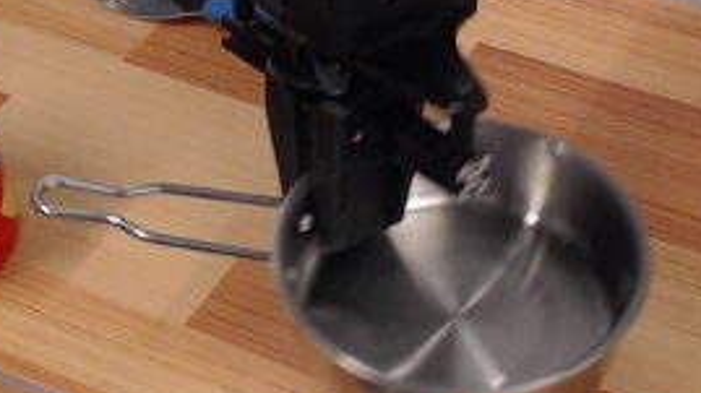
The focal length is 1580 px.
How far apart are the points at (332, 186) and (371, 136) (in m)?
0.02
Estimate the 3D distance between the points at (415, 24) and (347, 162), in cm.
4.0
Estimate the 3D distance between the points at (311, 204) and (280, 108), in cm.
3.3
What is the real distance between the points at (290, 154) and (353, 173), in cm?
2.7
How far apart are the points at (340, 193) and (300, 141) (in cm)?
2.2
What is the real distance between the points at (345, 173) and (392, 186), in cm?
2.9
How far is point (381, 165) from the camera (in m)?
0.42
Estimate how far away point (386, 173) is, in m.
0.43
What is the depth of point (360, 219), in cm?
43.5
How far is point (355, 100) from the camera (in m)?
0.41
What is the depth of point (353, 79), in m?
0.42
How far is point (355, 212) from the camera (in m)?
0.42
